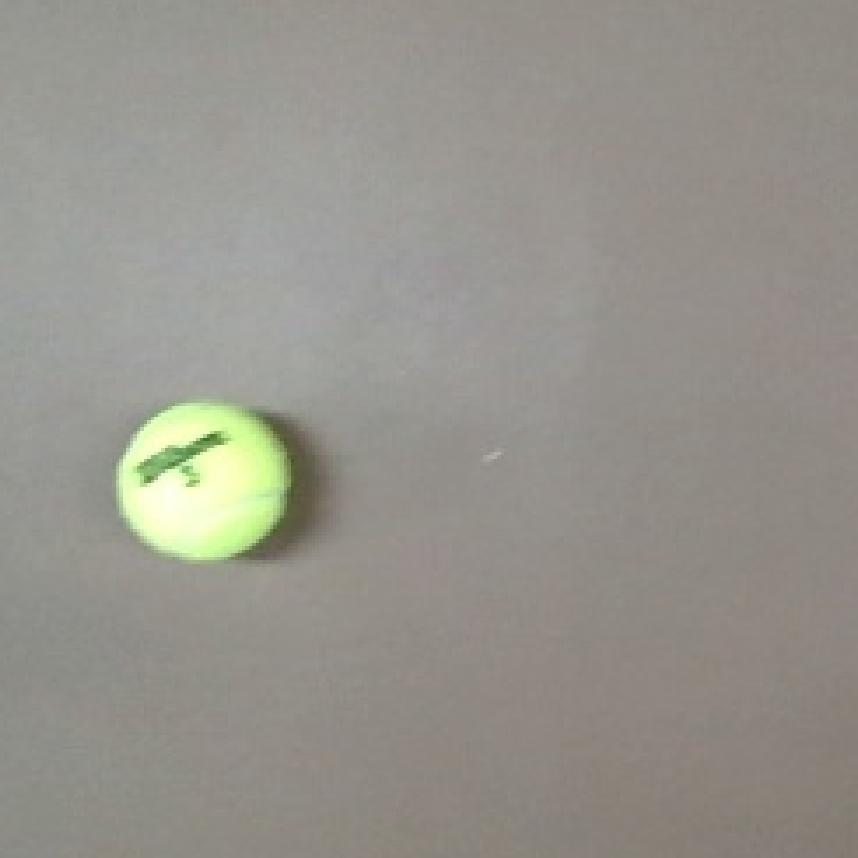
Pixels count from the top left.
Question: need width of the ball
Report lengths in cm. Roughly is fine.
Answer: 7 centimeters wide.

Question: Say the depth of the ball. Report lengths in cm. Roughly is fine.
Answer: I'd estimate 56 centimeters.

